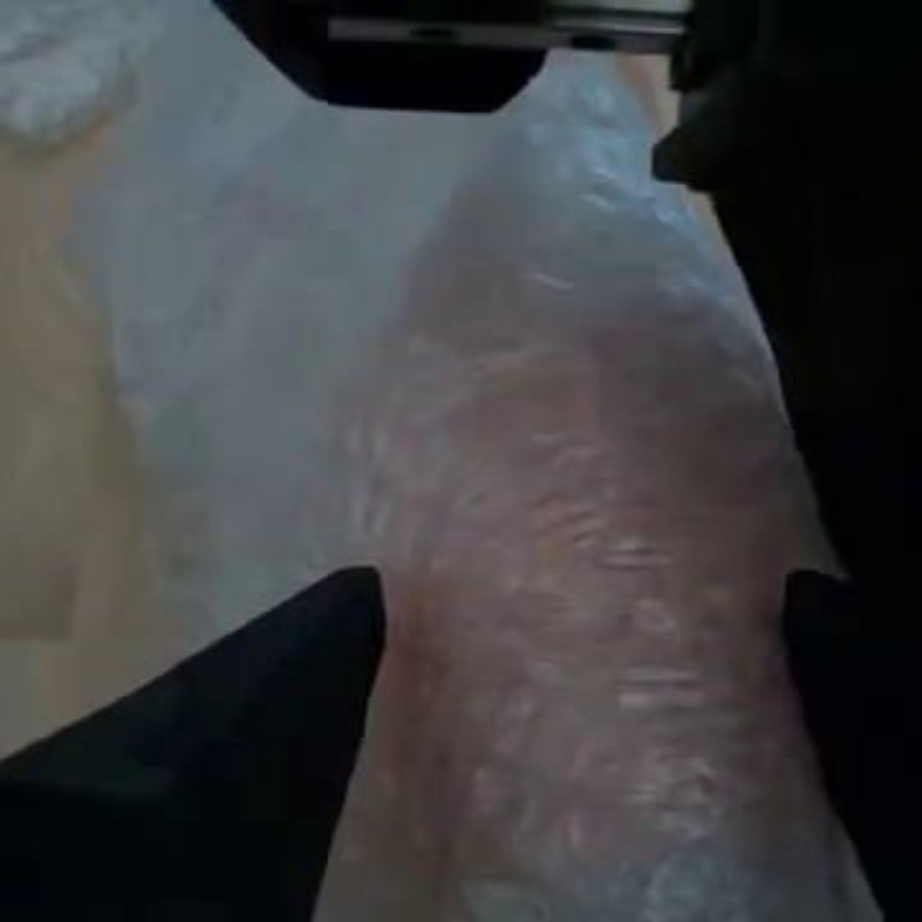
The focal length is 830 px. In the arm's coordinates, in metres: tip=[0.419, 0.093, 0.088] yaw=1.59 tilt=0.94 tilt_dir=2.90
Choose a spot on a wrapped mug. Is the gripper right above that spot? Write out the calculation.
Wrapped mug: at (567, 536)
Going straight down, the gripper lands at: (569, 608)
Offset right in the image: about 0.000 m
Offset up in the image: about 0.010 m
Image right, in the arm's axes = (cos(yaw), sin(yaw)) = (cos(1.59), sin(1.59)) = (-0.019, 1.000)
Image up, in the arm's axes = (-sin(yaw), cos(yaw)) = (-1.000, -0.019)
Move = offset right * image right + offset up * image up = 0.000 * (-0.019, 1.000) + 0.010 * (-1.000, -0.019) = (-0.010, 0.000) m
New position = tip + move = (0.419, 0.093) + (-0.010, 0.000) = (0.409, 0.093) m
Distance to move = sqrt((-0.010)^2 + 0.000^2) = 0.010 m
Lined up (within 0.02 m)? 0.010 < 0.02, so yes
